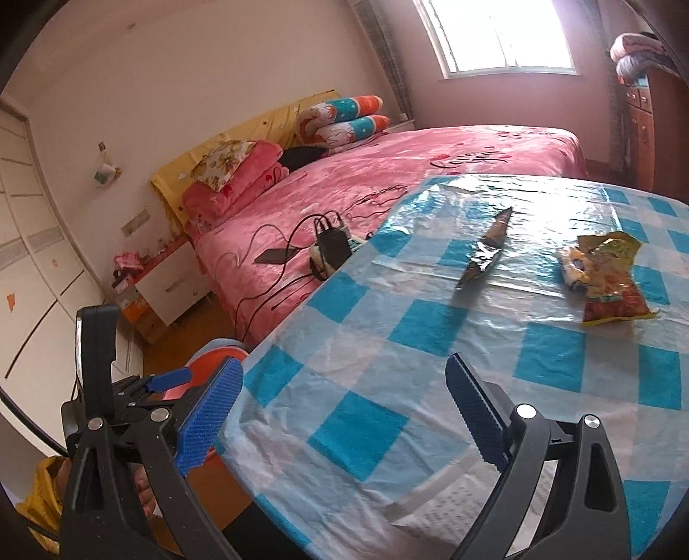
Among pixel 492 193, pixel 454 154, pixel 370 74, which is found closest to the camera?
pixel 492 193

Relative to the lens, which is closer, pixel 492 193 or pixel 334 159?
pixel 492 193

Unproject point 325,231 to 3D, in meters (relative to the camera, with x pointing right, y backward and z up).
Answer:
(-0.037, -0.460, 0.095)

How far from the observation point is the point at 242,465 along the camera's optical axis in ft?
0.55

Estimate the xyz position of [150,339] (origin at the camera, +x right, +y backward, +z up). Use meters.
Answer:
(-1.450, -1.544, -0.403)

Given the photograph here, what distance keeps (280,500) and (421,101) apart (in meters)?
3.21

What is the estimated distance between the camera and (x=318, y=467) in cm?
15.3

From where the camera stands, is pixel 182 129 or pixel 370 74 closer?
pixel 182 129

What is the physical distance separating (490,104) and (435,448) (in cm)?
281.0

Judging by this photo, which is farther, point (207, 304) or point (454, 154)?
point (207, 304)

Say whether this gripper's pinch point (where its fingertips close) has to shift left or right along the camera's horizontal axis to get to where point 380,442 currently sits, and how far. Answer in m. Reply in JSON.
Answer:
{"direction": "right", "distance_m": 0.021}

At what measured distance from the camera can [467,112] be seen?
2.05 m

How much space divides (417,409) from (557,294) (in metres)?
0.16

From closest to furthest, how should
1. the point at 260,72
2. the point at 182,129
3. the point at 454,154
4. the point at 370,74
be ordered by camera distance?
the point at 454,154
the point at 182,129
the point at 260,72
the point at 370,74

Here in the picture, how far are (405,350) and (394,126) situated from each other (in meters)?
2.63

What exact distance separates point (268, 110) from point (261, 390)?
2.40 metres

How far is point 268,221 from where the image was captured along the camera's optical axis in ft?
3.44

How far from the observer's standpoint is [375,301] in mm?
272

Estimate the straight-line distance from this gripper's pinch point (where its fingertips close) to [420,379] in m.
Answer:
0.08

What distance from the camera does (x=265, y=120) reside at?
1.87 metres

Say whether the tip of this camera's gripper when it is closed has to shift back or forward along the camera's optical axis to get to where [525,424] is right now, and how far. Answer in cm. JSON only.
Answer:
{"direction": "back", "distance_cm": 7.1}

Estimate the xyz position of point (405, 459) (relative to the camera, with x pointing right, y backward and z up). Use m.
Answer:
(0.037, -0.140, -0.111)

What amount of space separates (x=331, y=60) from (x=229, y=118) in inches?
51.03

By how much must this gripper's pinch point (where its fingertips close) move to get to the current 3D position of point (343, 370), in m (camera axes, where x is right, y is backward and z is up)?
(-0.004, -0.088, -0.035)

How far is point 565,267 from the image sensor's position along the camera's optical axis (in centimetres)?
18.9

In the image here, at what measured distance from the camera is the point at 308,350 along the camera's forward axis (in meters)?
0.25

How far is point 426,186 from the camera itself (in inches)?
17.65
